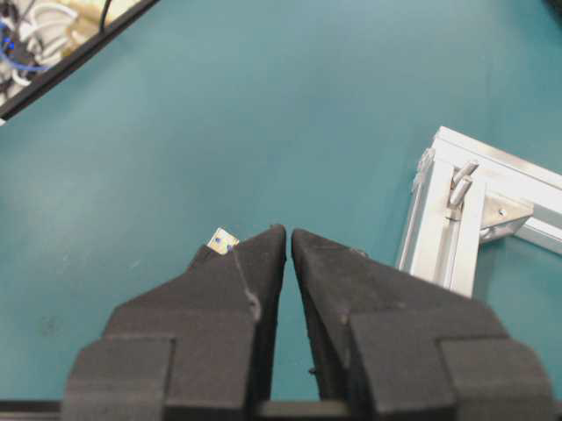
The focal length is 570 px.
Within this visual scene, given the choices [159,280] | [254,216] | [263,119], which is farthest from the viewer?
[263,119]

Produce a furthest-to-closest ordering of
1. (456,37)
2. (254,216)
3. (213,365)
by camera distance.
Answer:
(456,37)
(254,216)
(213,365)

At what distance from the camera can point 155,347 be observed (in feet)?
0.24

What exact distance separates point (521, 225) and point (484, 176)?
0.03 m

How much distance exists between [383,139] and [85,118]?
168mm

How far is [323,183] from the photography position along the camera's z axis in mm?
303

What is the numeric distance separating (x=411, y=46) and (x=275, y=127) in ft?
0.50

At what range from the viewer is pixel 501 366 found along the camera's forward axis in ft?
0.23

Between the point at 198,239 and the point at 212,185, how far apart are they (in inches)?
1.35

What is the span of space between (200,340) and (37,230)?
0.19 meters

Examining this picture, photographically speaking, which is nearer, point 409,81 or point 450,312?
point 450,312

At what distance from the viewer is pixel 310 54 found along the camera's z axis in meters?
0.38

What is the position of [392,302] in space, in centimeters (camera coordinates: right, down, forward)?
(1.7, 1.2, 8.5)

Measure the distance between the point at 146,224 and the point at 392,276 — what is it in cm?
18.0

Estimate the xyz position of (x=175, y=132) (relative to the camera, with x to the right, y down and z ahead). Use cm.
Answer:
(-5.4, -4.6, 30.0)

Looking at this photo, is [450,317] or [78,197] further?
[78,197]

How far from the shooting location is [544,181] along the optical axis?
0.983 ft

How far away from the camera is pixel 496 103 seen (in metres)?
0.39

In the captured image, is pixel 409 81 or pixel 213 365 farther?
pixel 409 81

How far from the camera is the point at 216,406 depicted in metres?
0.06

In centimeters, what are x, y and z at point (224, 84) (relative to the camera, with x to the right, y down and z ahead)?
(-3.1, -7.9, 33.5)

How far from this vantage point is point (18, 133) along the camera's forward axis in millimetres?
273

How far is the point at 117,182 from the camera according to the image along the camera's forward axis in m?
0.27
